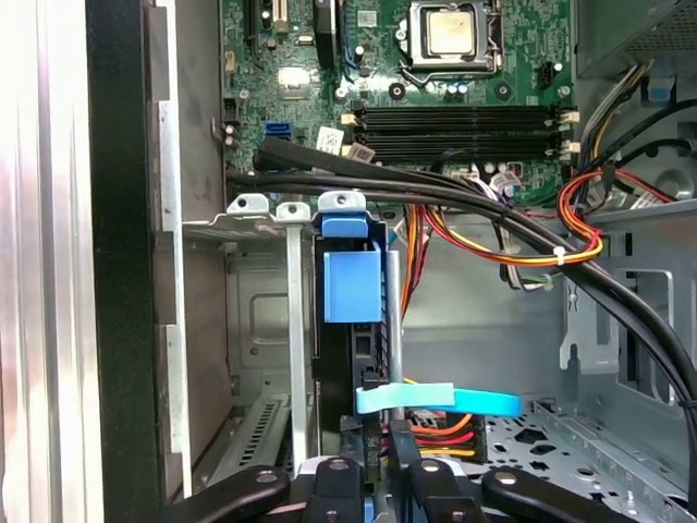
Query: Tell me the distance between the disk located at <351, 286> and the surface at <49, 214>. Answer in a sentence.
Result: The segment joining the disk located at <351, 286> and the surface at <49, 214> has a length of 26.6 centimetres.
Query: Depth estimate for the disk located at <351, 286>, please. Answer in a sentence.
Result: The disk located at <351, 286> is at a depth of 15.7 centimetres.
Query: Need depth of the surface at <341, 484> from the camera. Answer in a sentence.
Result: The estimated depth of the surface at <341, 484> from the camera is 10.2 centimetres.
